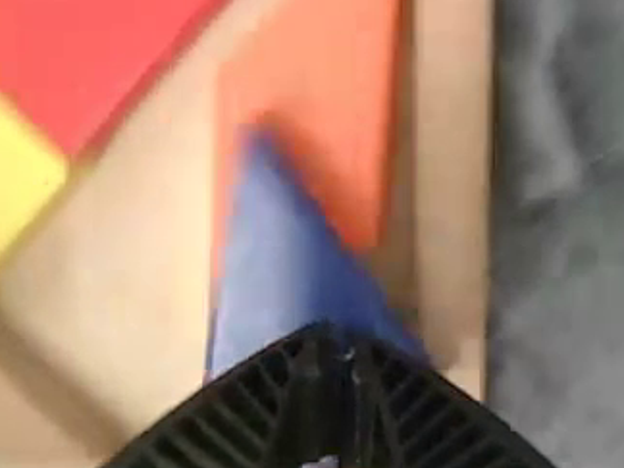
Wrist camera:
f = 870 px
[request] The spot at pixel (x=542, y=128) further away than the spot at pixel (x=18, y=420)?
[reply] no
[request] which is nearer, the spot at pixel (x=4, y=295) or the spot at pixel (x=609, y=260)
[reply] spot at pixel (x=609, y=260)
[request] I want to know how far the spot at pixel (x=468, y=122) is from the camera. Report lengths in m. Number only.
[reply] 0.119
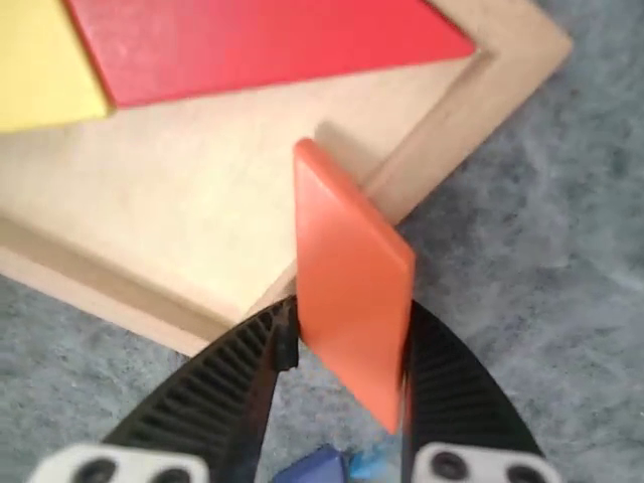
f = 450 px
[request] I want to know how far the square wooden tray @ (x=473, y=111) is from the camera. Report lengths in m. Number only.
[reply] 0.089
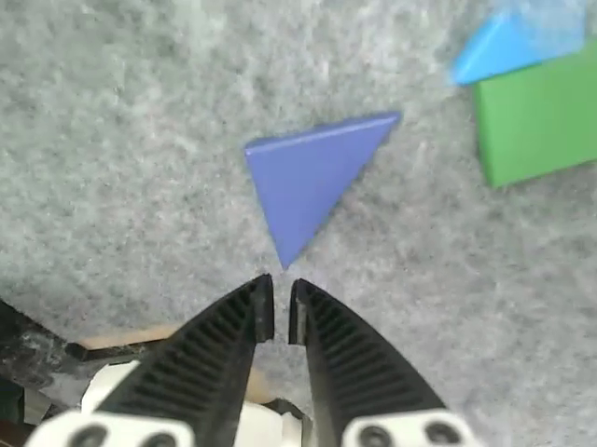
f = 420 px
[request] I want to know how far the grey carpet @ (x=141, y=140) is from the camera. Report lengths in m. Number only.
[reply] 0.137
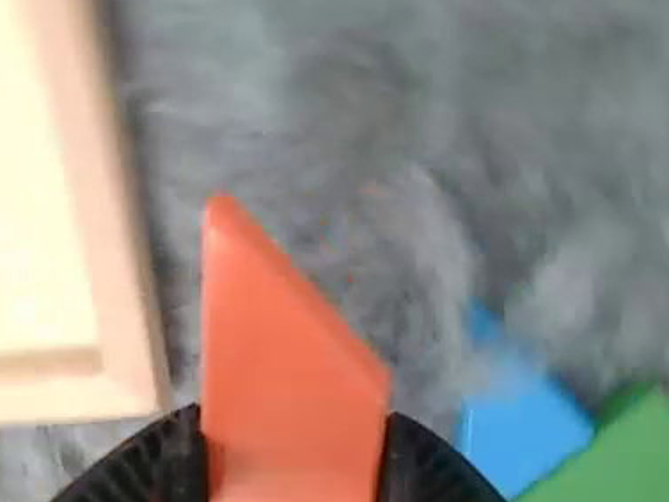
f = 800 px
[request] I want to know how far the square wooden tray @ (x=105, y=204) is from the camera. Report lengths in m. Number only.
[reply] 0.148
